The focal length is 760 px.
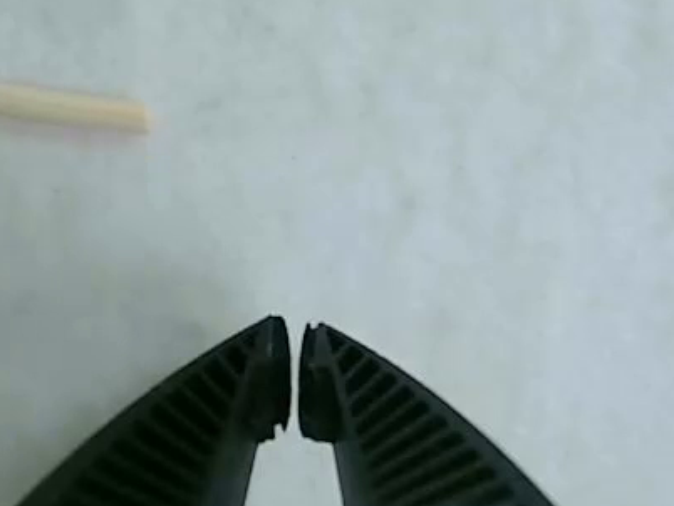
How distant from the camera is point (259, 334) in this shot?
0.129 meters

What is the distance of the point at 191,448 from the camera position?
0.100 m

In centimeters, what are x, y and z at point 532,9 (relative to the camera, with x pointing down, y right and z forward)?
(-6.6, 5.3, 20.9)

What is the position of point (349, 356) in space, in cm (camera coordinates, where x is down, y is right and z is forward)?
(1.7, 0.2, 12.5)

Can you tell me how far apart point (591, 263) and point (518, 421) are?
50 millimetres

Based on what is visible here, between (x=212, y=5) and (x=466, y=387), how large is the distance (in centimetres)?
11.8

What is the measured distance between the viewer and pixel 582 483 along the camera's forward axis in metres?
0.227

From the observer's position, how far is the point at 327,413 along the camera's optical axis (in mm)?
120

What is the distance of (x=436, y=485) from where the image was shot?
0.094 m

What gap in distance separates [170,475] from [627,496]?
183 mm

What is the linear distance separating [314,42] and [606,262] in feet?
0.353

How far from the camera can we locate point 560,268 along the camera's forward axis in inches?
8.63

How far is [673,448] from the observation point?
240mm

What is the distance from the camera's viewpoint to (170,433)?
10.1 cm

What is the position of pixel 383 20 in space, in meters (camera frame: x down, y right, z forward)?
(-0.059, 0.012, 0.192)

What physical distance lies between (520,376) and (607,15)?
0.105 meters

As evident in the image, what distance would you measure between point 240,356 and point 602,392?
0.468 feet

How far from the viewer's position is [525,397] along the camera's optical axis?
0.712 feet
